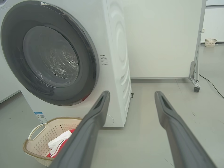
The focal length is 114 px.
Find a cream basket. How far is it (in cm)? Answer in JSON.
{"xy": [36, 142], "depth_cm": 57.4}
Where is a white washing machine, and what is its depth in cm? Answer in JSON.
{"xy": [116, 60], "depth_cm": 57.7}
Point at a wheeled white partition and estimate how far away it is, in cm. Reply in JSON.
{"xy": [195, 77], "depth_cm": 110.1}
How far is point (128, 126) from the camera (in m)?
0.763
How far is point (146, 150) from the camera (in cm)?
60.0
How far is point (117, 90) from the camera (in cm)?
59.3
